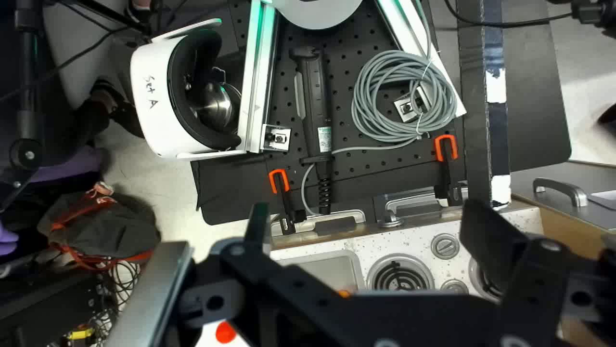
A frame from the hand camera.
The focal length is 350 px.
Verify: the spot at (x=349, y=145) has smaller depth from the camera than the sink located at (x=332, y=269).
yes
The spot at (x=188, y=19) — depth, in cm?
That's 60.1 cm.
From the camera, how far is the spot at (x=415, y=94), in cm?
Close to 50.0 cm.
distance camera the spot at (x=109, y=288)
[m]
1.475 m from the camera.
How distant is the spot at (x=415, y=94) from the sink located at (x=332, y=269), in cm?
41.3 cm
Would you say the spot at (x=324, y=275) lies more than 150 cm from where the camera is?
no
